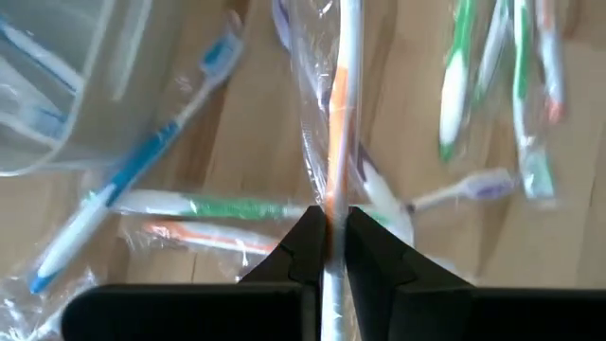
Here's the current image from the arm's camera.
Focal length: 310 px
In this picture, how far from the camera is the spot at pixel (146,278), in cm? Estimated at 18.5 centimeters.
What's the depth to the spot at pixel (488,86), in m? Around 0.208 meters.
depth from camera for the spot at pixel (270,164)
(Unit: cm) The camera is 19.6 centimeters from the spot at pixel (270,164).
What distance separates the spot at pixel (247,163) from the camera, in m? It's roughly 0.195 meters from the lens.
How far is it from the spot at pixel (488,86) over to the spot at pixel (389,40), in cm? Looks like 7.5 centimeters.
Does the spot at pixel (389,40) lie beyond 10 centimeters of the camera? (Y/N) Y
